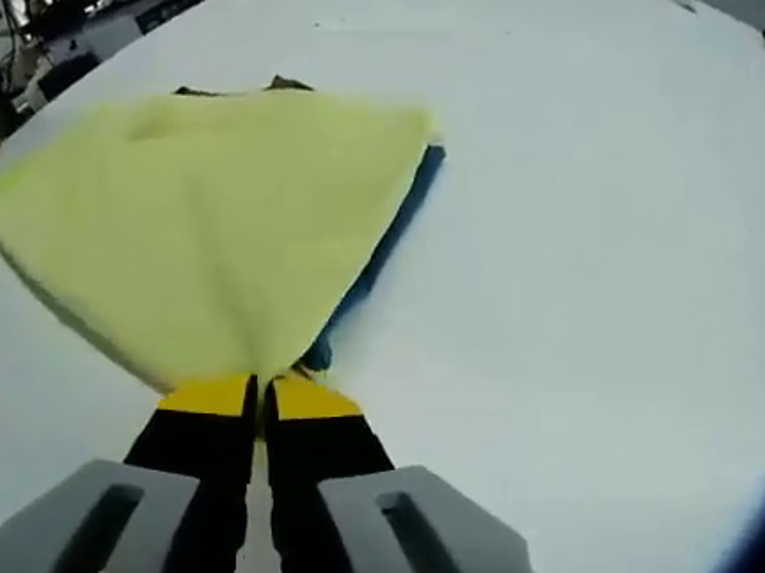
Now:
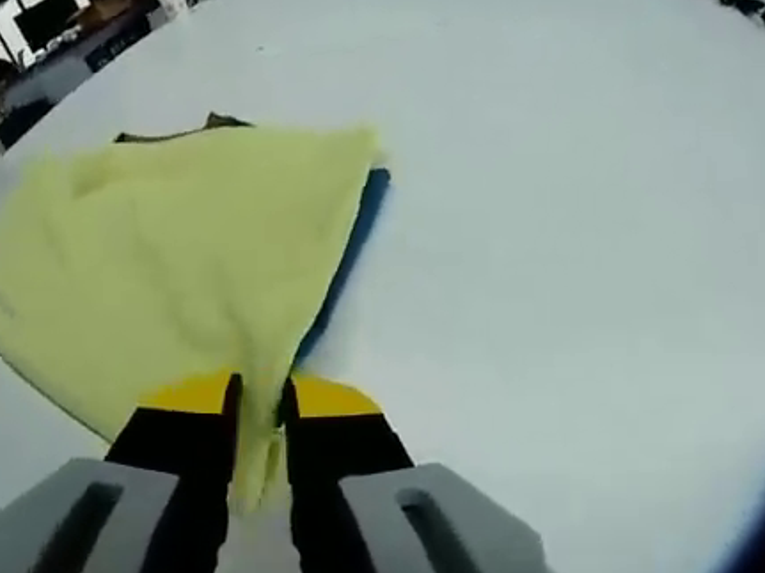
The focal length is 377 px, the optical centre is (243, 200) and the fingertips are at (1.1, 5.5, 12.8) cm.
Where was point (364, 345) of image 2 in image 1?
[402, 314]
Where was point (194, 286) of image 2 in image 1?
[238, 239]
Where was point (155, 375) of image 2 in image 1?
[188, 325]
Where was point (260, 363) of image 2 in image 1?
[298, 319]
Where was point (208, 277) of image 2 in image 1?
[255, 231]
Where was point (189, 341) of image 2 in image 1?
[226, 293]
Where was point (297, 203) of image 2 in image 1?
[354, 169]
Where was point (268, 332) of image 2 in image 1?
[309, 288]
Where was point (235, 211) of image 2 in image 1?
[291, 172]
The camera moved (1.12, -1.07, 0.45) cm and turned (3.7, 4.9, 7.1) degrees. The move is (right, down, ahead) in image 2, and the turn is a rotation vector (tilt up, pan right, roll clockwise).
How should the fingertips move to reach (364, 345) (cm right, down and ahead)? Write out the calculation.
Same point in image 1: (402, 314)
Lens distortion: too large to triangulate
Estimated depth ≈ 13.9 cm
Right of the camera ≈ 4.9 cm
Down from the camera ≈ 5.9 cm
Offset = (right, down, depth) - fingertips = (4.9, 5.9, 13.9) - (1.1, 5.5, 12.8) = (3.8, 0.4, 1.1) cm
Between the fingers? maybe
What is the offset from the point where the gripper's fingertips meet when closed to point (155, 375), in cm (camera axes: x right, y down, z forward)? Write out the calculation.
Same point in image 1: (188, 325)
Lens distortion: too large to triangulate
Estimated depth ≈ 15.2 cm
Right of the camera ≈ -3.9 cm
Down from the camera ≈ 7.8 cm
Offset = (right, down, depth) - fingertips = (-3.9, 7.8, 15.2) - (1.1, 5.5, 12.8) = (-5.0, 2.3, 2.4) cm
Between the fingers? no
